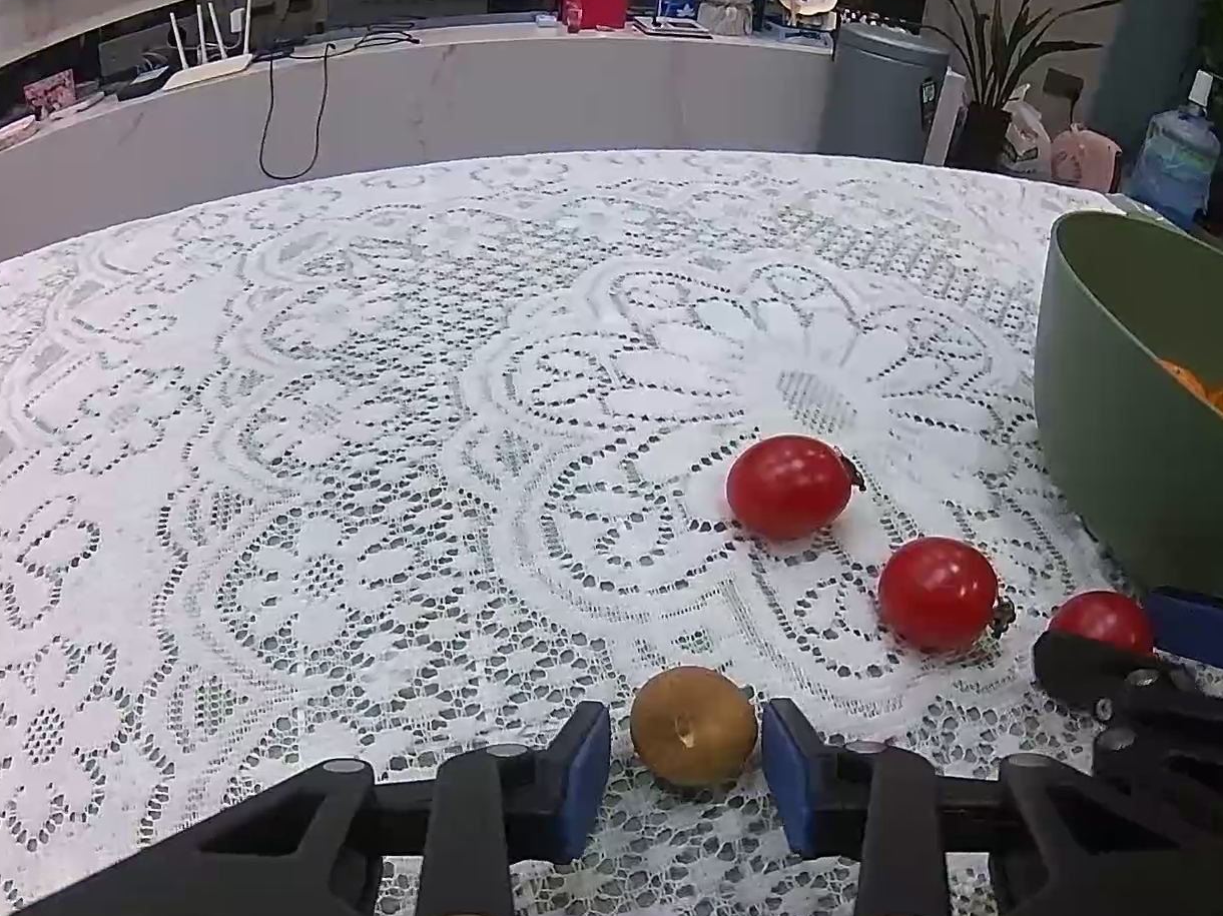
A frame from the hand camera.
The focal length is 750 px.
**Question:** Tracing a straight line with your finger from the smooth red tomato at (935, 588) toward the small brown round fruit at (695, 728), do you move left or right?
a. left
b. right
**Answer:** a

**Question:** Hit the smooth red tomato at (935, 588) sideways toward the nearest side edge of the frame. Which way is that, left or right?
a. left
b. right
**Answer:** b

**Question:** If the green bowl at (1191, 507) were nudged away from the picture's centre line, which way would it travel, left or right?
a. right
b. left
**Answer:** a

